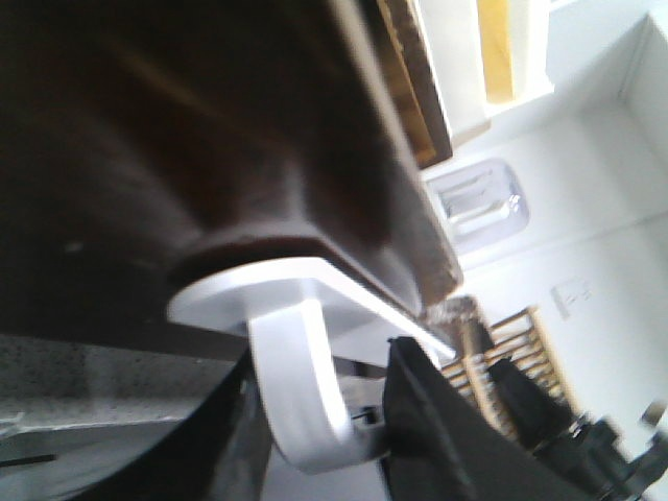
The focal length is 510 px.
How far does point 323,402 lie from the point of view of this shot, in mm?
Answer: 93
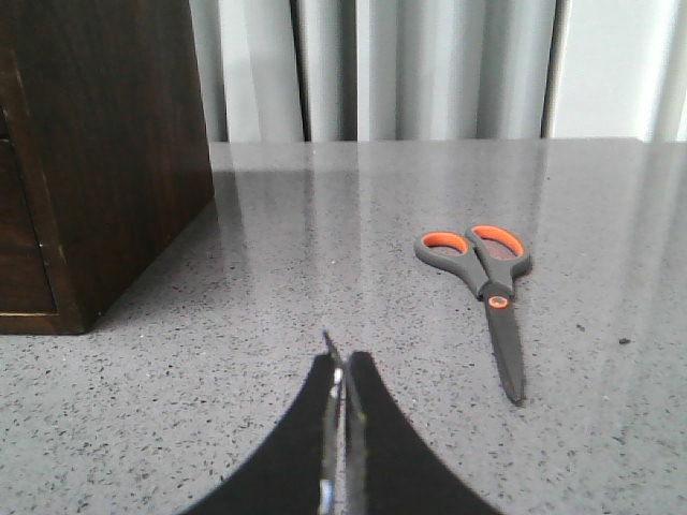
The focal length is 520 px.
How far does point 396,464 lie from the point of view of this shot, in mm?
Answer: 73
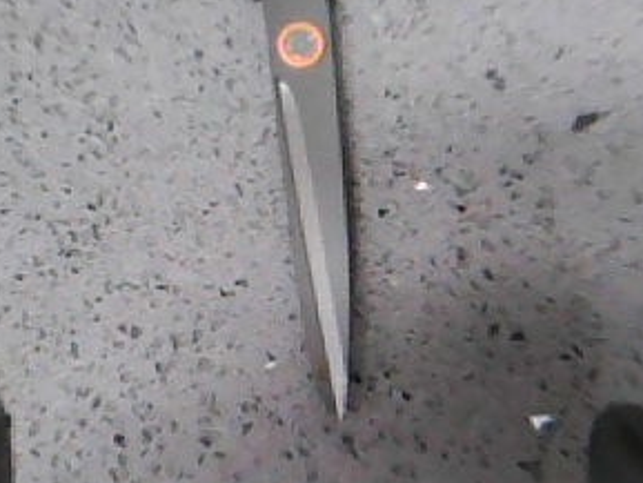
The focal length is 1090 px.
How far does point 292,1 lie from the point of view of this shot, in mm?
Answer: 245
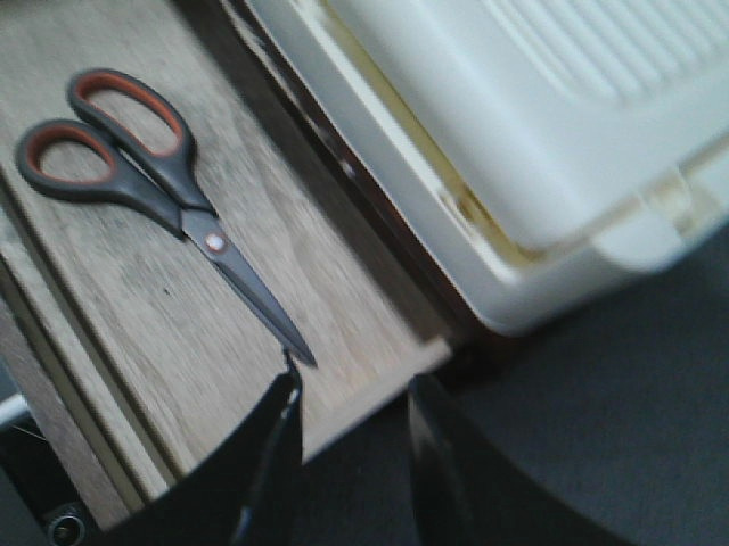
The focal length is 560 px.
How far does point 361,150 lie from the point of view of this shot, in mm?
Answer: 220
